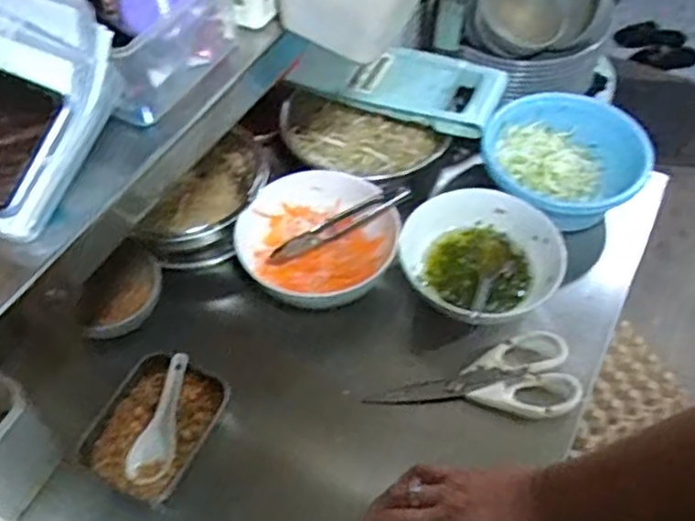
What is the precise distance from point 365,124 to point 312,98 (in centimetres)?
8.7

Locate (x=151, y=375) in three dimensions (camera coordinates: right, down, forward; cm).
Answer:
(-19.7, 11.5, 69.4)

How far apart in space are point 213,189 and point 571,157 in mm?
449

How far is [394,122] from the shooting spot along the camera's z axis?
890 mm

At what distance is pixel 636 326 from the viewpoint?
5.684ft

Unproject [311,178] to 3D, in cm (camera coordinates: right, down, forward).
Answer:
(-4.2, -9.5, 80.6)

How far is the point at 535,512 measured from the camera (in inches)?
20.74

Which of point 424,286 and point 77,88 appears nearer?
point 77,88

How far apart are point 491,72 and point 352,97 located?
0.178 meters

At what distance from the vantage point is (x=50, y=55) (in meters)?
0.376

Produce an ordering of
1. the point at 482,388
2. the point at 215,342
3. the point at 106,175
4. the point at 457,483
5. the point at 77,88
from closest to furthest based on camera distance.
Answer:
1. the point at 77,88
2. the point at 106,175
3. the point at 457,483
4. the point at 482,388
5. the point at 215,342

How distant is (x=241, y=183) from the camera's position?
33.24 inches

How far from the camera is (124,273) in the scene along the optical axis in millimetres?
765

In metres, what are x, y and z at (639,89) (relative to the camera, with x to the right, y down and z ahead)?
(1.038, -0.609, 2.459)

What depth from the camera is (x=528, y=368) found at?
2.360 ft

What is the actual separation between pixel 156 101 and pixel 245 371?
63.1cm

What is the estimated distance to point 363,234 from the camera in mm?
804

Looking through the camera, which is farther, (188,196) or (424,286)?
(188,196)

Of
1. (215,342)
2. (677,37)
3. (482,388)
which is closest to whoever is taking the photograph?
(482,388)

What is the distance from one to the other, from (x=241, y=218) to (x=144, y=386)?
20.5cm

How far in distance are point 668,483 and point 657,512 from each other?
0.92 inches

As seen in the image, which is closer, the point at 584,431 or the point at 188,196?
the point at 188,196

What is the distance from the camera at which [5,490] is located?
0.709 m
